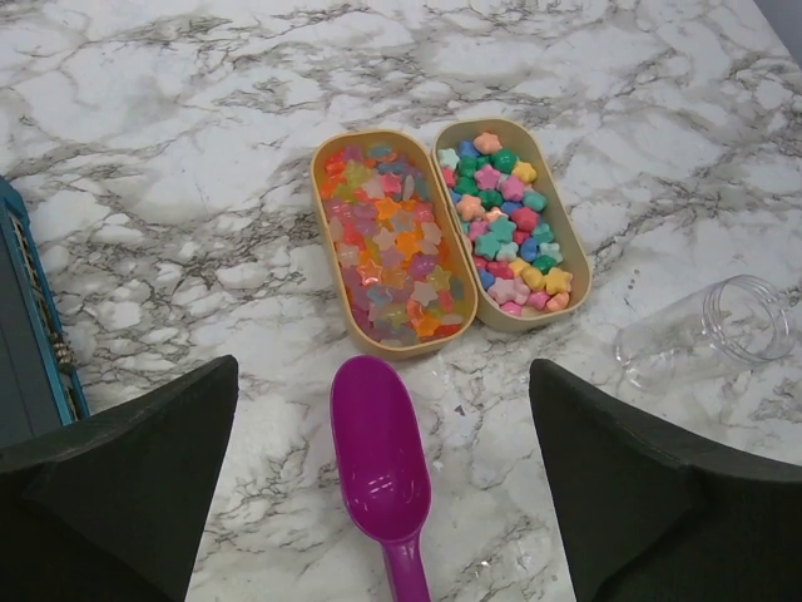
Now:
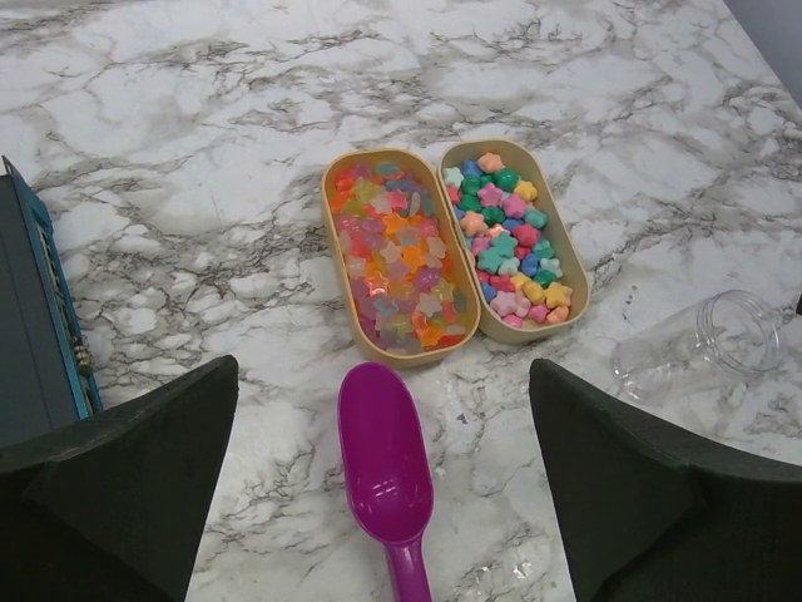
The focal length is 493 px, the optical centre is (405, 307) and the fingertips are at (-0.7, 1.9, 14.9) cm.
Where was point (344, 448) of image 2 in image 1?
[338, 444]
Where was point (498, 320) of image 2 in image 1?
[496, 308]
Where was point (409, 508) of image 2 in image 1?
[405, 504]
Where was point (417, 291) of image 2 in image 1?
[412, 279]
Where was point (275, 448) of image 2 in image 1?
[267, 444]
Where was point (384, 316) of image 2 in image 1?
[377, 306]
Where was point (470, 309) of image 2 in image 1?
[467, 297]
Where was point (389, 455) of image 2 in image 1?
[384, 451]
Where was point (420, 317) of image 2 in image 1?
[415, 307]
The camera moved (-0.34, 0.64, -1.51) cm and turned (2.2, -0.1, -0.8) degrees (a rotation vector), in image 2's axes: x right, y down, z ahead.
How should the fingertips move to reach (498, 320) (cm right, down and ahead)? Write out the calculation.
In image 1: (496, 308)
Lens distortion: small
With the camera's turn undone = (496, 308) rotated by (-2.2, 0.1, 0.8) degrees = (497, 328)
Parallax in y = 328 - 320 = 8 px, too small to triangulate
Depth by eye ~ 39.6 cm
Right of the camera = (x - centre x) * depth / focal length = (498 - 405) * 39.6 / 493 = 7.5 cm
Down from the camera = (y - centre y) * depth / focal length = (320 - 307) * 39.6 / 493 = 1.0 cm
From the fingertips = (right, down, depth) - fingertips = (7.5, 1.0, 39.6) - (-0.7, 1.9, 14.9) = (8.2, -0.9, 24.7) cm
Between the fingers? no
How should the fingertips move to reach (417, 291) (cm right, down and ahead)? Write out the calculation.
In image 1: (412, 279)
Lens distortion: small
With the camera's turn undone = (412, 279) rotated by (-2.2, 0.1, 0.8) degrees = (413, 298)
Parallax in y = 298 - 291 = 7 px, too small to triangulate
Depth by eye ~ 40.9 cm
Right of the camera = (x - centre x) * depth / focal length = (417 - 405) * 40.9 / 493 = 1.0 cm
Down from the camera = (y - centre y) * depth / focal length = (291 - 307) * 40.9 / 493 = -1.3 cm
From the fingertips = (right, down, depth) - fingertips = (1.0, -1.3, 40.9) - (-0.7, 1.9, 14.9) = (1.7, -3.2, 26.0) cm
Between the fingers? no
